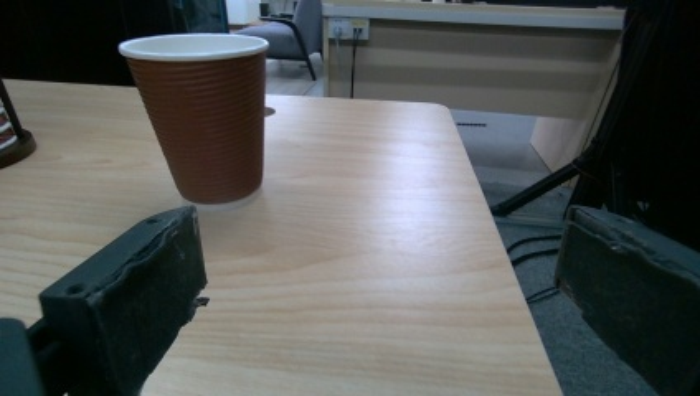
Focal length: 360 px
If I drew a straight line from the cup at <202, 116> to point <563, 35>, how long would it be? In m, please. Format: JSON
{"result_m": 1.62}

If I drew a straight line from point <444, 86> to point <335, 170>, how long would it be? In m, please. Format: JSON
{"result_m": 1.40}

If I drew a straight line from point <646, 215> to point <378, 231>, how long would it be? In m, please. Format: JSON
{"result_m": 1.37}

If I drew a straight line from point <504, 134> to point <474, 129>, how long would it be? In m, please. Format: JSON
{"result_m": 0.19}

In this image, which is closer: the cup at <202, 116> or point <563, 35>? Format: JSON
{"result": "cup at <202, 116>"}

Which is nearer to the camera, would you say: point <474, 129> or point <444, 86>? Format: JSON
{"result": "point <444, 86>"}

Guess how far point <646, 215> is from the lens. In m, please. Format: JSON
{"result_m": 1.20}

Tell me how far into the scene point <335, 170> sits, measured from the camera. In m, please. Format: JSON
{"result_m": 0.32}

